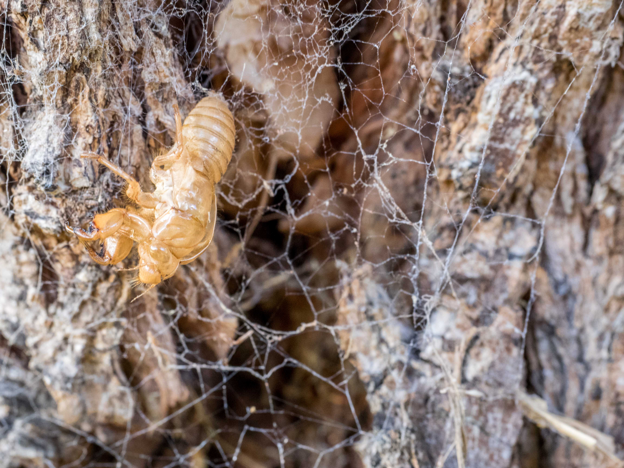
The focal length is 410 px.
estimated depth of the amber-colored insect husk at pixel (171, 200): 2.1 in.
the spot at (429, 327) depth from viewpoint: 2.5 in.
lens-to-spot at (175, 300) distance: 2.7 in.
